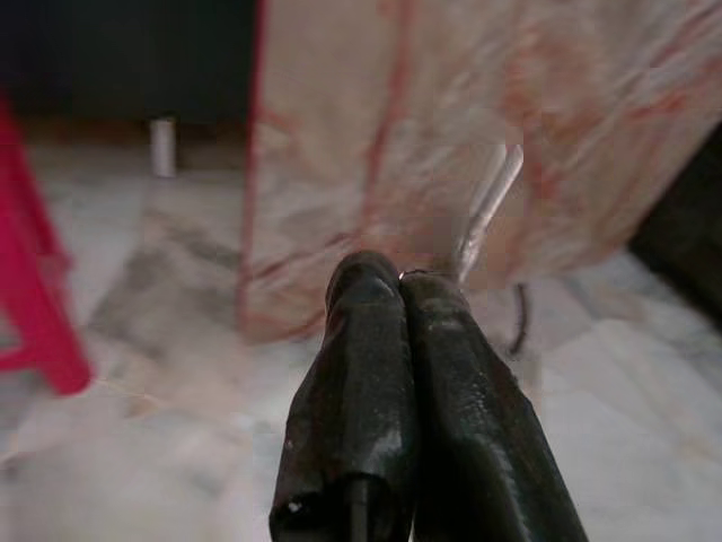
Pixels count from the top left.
**Tell me the distance from the camera to the point at 185,416. In inches, please. No need to be exact. Number only.**
31

**Point to the red-edged marble-patterned slab. It may not be in the frame, in which case answer 'can't see it'.**
372,134

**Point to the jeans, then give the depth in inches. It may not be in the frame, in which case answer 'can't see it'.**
can't see it

